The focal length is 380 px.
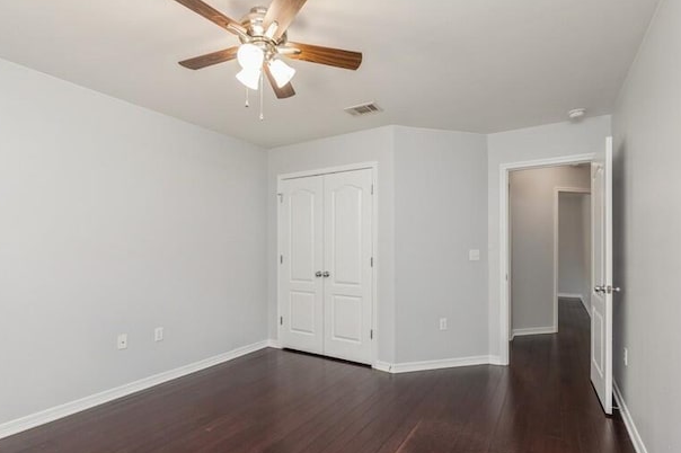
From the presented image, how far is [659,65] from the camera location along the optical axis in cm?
189

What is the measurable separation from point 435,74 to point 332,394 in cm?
260

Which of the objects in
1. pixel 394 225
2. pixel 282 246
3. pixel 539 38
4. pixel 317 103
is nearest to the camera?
pixel 539 38

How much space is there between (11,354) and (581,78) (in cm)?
429

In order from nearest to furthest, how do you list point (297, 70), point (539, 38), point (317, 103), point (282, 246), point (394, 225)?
point (539, 38), point (297, 70), point (317, 103), point (394, 225), point (282, 246)

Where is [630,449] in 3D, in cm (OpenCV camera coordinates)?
(177, 136, 225)

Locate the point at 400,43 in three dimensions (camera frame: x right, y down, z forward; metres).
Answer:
(0.35, -1.07, 2.20)

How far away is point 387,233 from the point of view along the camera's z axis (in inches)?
148

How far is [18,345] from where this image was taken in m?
2.51

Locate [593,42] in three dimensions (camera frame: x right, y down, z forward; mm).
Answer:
(1466, -1067, 2168)

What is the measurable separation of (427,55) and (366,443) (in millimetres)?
2454

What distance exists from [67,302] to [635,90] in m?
4.19

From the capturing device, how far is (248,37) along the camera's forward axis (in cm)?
179

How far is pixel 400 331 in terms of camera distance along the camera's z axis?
369 centimetres

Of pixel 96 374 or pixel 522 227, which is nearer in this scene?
pixel 96 374

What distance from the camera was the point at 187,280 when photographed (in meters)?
3.67

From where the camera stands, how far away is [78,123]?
2.87 m

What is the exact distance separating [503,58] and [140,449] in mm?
3313

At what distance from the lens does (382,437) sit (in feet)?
7.90

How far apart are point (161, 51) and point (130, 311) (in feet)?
6.88

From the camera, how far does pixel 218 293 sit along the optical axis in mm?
3975

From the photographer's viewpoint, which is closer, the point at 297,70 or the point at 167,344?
the point at 297,70
